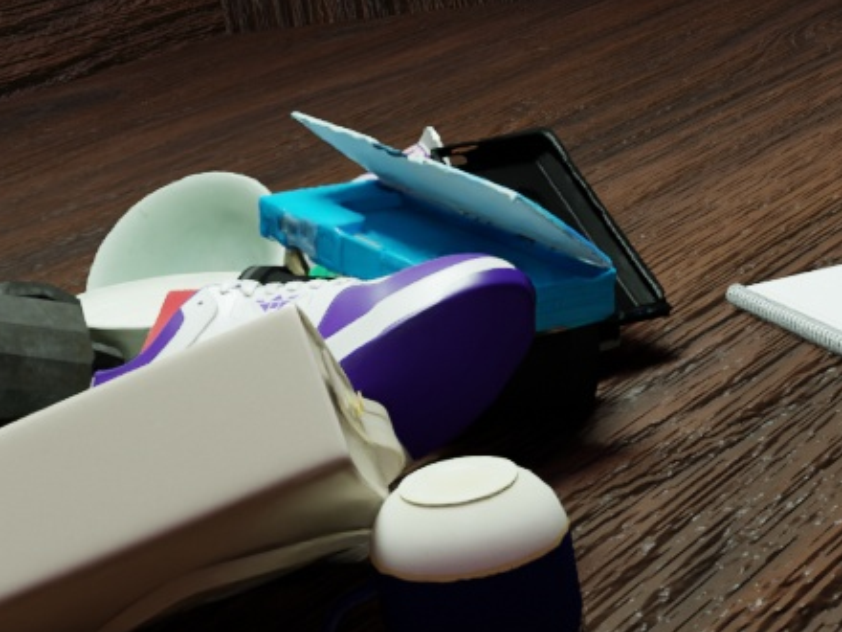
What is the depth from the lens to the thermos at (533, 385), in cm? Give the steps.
Edges: (243, 273), (641, 317)
True size across the view: about 23.7 cm
Size in pixels = sqrt((641 - 243)^2 + (317 - 273)^2) = 400 px
Focal length: about 1760 px
Depth = focal length * true size / size in pixels = 1760 * 23.7 / 400 = 104.3 cm
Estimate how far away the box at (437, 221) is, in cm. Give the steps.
Edges: (260, 199), (615, 301)
True size across the view: about 21.0 cm
Size in pixels = sqrt((615 - 260)^2 + (301 - 199)^2) = 369 px
Depth = focal length * true size / size in pixels = 1760 * 21.0 / 369 = 100.2 cm
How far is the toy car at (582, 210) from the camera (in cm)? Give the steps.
Edges: (492, 136), (646, 321)
True size across the view: about 15.6 cm
Size in pixels = sqrt((646 - 492)^2 + (321 - 136)^2) = 241 px
Depth = focal length * true size / size in pixels = 1760 * 15.6 / 241 = 113.9 cm
